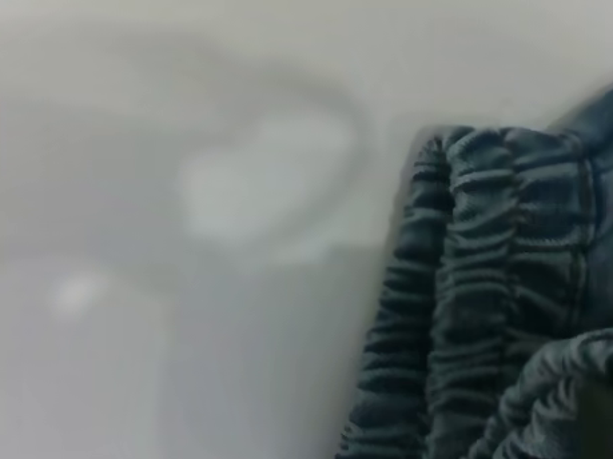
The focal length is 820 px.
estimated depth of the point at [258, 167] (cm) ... 19
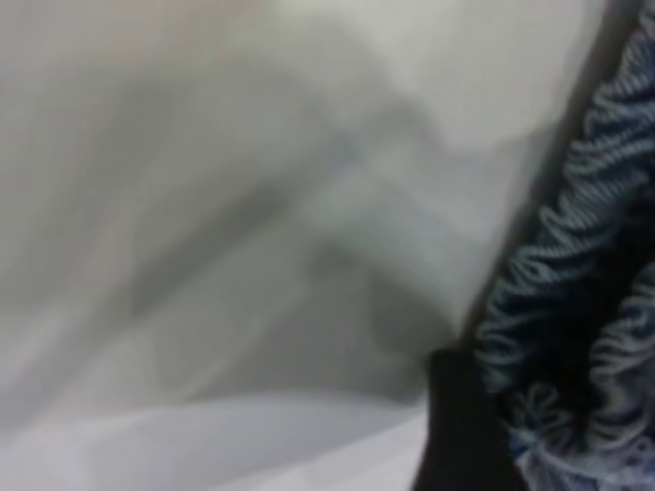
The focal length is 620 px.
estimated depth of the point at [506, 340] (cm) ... 13
